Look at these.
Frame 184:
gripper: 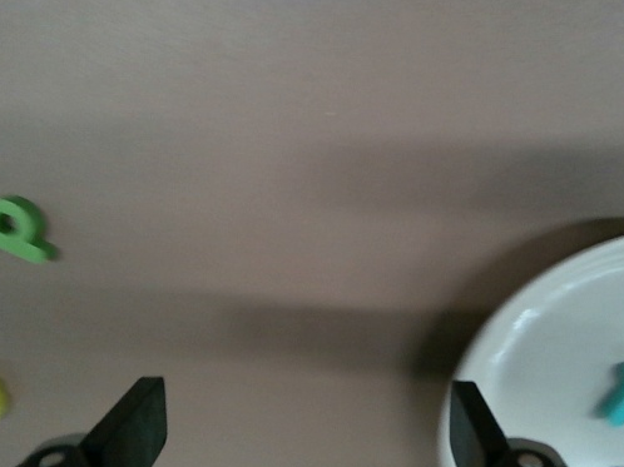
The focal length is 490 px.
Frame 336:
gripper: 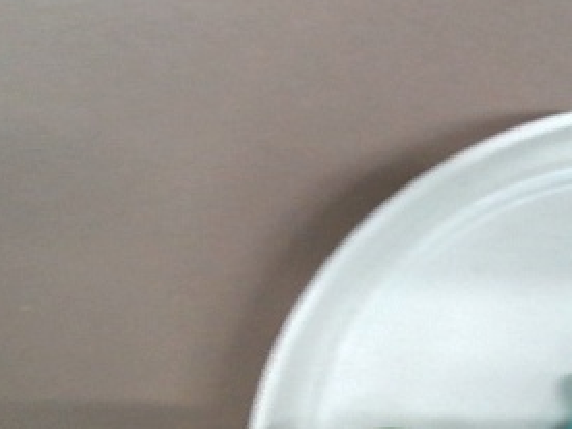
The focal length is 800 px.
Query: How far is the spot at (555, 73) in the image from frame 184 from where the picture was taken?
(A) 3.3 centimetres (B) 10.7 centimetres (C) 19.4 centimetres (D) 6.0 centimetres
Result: C
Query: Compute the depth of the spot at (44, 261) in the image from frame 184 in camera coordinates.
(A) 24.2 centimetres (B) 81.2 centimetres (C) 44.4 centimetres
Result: A
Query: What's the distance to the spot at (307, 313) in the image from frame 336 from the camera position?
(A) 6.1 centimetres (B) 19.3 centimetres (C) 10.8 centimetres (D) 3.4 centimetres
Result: B
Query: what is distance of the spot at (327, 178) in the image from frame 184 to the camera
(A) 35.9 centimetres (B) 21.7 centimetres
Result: B
